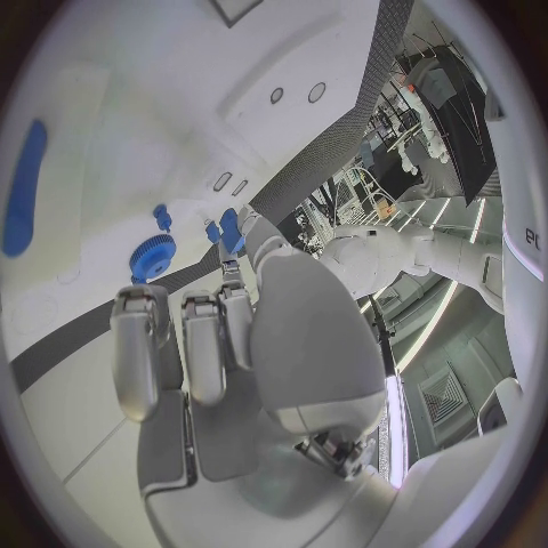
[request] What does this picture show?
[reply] A fisheye view from a robot's wrist shows its grey and silver hand reaching over a white surface with several blue parts on it, with another robot arm and an indoor workspace in the background.
[request] Along the camera's optical axis, how much farther is pixel 333,134 than the blue gear at 151,255? Use a full sentence.
[reply] From the camera, pixel 333,134 is more distant than the blue gear at 151,255 by 83 mm.
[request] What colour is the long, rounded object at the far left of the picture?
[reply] Blue
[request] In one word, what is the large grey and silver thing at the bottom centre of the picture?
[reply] Hand
[request] With pixel 156,152 as zero, what's the depth of pixel 185,199? Use a full sentence.
[reply] Along the optical axis, pixel 185,199 lies beyond pixel 156,152 by 61 mm.
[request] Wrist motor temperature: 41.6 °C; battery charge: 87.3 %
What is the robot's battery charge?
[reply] The battery charge is 87.3 %.
